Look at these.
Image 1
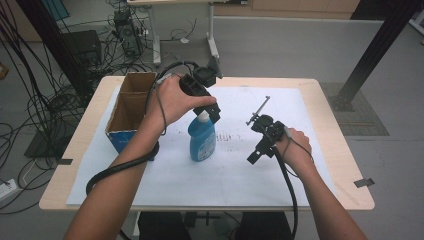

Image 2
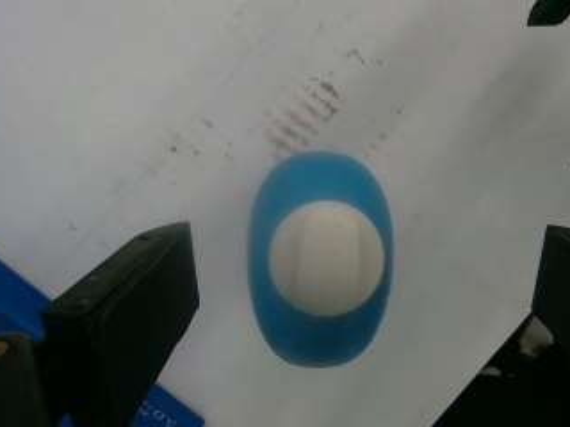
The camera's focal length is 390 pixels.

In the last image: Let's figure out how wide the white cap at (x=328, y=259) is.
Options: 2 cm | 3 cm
3 cm
